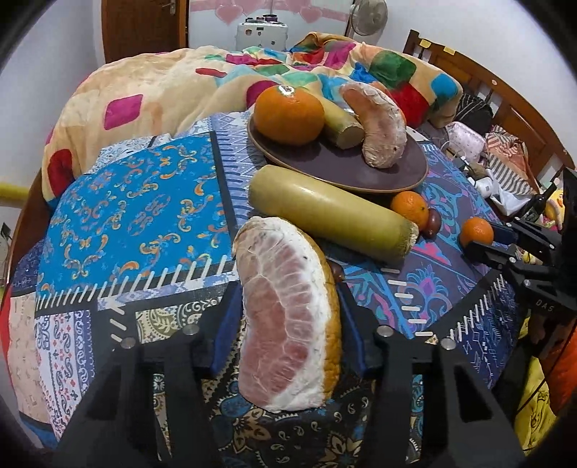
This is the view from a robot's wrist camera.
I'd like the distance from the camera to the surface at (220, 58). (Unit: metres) Somewhere near 0.566 m.
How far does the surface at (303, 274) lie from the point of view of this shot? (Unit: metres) It's about 0.102 m away.
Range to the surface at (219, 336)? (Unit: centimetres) Roughly 7.6 cm from the viewpoint.
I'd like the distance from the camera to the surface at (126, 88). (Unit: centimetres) Looks like 32.2 cm.
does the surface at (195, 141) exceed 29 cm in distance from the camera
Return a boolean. False
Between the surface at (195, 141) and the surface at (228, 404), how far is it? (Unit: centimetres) My estimate is 23.4 cm.
